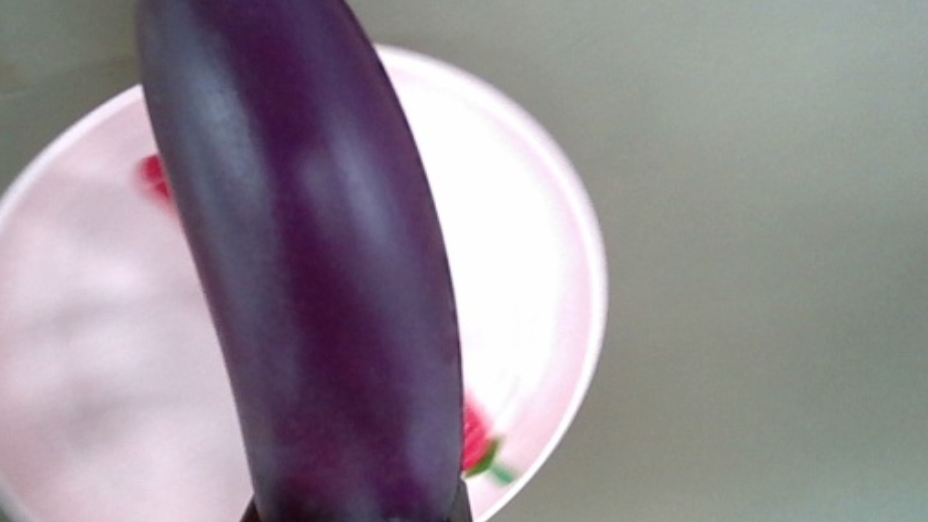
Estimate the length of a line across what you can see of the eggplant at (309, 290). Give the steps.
Real span: about 3.6 cm
Endpoints: (211, 312), (445, 260)
Apparent span = sqrt((445 - 211)^2 + (312 - 260)^2) = 240 px
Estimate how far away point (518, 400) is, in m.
0.261
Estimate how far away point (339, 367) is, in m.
0.102
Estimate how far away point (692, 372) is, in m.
0.309
